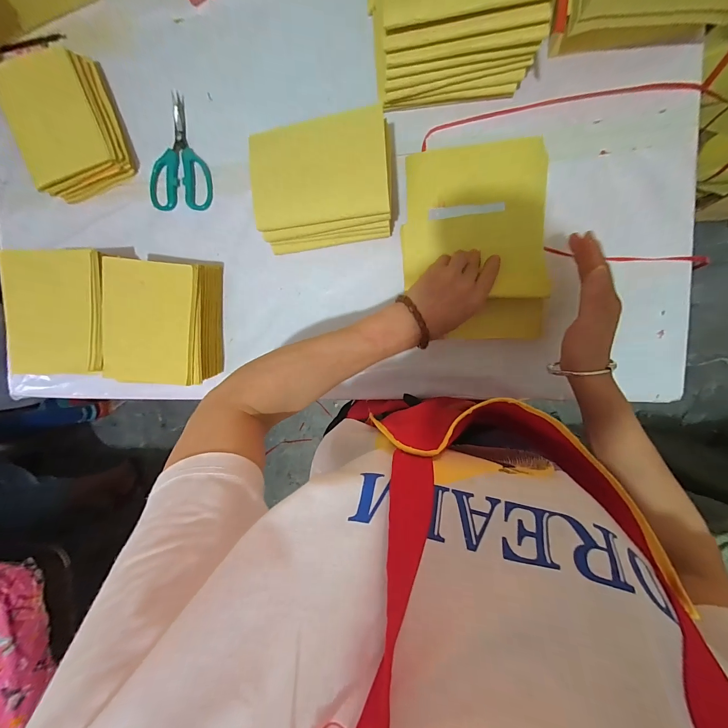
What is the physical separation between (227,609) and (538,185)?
18.98 inches

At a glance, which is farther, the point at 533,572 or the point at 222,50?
the point at 222,50

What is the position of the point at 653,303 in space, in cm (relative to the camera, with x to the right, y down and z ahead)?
(35.9, -7.5, 40.1)

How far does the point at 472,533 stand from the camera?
0.17 metres

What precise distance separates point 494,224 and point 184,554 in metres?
0.43

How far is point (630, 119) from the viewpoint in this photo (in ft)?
1.27

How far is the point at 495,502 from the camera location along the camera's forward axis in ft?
0.59

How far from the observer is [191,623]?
143 mm

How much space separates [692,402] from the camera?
118.5 cm

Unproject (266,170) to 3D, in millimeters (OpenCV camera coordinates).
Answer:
(-113, -224, 373)

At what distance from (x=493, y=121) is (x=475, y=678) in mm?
533

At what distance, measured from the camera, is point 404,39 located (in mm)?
338

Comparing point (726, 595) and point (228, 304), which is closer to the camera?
point (726, 595)

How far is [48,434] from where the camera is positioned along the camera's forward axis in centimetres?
130.6

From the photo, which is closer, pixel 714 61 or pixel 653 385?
pixel 653 385

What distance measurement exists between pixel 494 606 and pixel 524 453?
11.8cm

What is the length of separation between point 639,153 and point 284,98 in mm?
488

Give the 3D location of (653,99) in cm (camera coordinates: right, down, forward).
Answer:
(34.2, -31.3, 38.2)

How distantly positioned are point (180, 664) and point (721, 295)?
1.82m

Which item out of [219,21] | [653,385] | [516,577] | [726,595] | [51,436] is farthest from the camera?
[51,436]

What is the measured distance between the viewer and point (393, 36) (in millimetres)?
335

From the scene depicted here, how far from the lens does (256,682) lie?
0.13m

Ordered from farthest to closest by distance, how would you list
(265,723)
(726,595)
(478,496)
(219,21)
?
(219,21) → (726,595) → (478,496) → (265,723)
